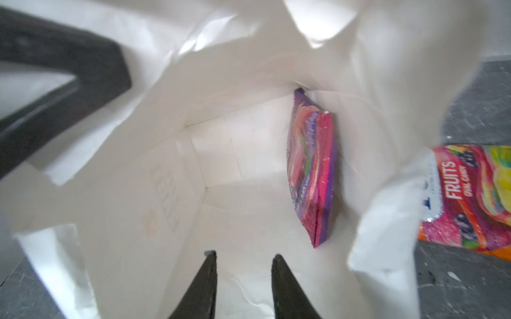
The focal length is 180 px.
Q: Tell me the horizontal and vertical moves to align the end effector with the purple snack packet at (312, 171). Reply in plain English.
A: The gripper is lined up with the purple snack packet at (312, 171) once it moves 6.6 cm to the right and 0.2 cm up.
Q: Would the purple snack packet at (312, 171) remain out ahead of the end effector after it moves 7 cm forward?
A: yes
